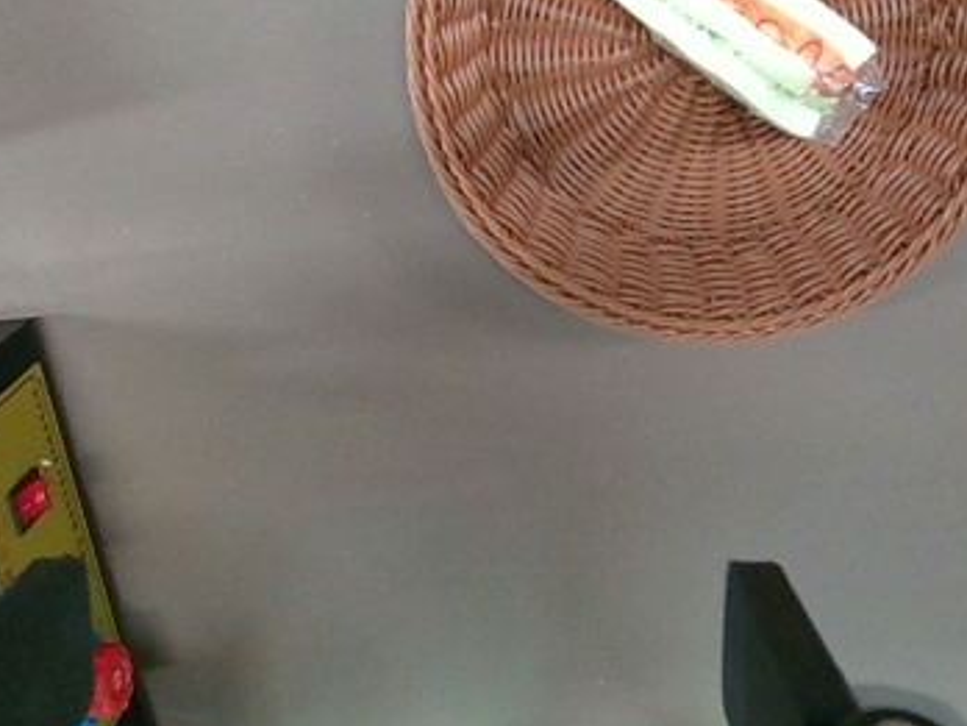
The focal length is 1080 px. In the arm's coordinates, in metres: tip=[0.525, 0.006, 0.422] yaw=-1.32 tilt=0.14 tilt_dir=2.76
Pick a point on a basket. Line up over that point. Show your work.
Basket: pixel (518, 134)
Going straight down, the gripper lands at: (532, 116)
Error right in the picture ≈ -0.008 m
Error up in the picture ≈ -0.009 m
Picture right, in the arm's axes = (cos(yaw), sin(yaw)) = (cos(-1.32), sin(-1.32)) = (0.248, -0.969)
Picture up, in the arm's axes = (-sin(yaw), cos(yaw)) = (0.969, 0.248)
Move = error right · picture right + error up · picture up = -0.008 · (0.248, -0.969) + (-0.009) · (0.969, 0.248) = (-0.011, 0.006) m
Goal = tip + move = (0.525, 0.006) + (-0.011, 0.006) = (0.514, 0.012) m
Length of the move = √((-0.011)² + 0.006²) = 0.013 m
Lined up to begin with (within 0.02 m)? 0.013 < 0.02, so yes
